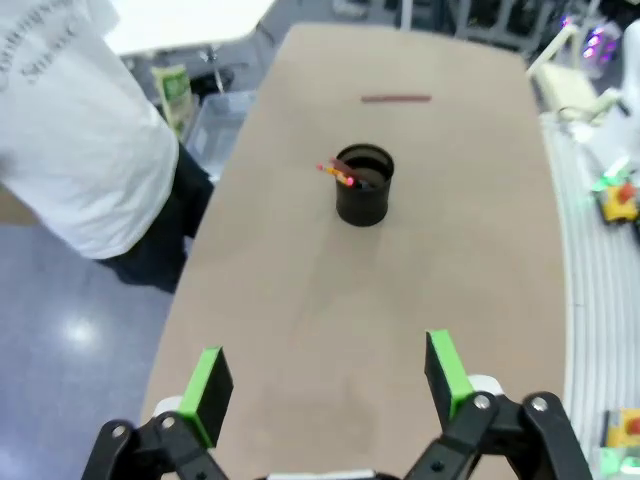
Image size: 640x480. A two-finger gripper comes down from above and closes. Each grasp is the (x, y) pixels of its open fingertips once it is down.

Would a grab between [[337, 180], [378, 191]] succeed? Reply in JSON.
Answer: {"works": false, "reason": "too_narrow"}

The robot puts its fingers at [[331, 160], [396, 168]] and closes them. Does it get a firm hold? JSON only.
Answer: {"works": false, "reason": "misses"}

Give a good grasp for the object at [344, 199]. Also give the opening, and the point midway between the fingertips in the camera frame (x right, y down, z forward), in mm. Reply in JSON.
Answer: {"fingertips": [[326, 179], [393, 189]], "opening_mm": 90, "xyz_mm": [52, -85, 475]}

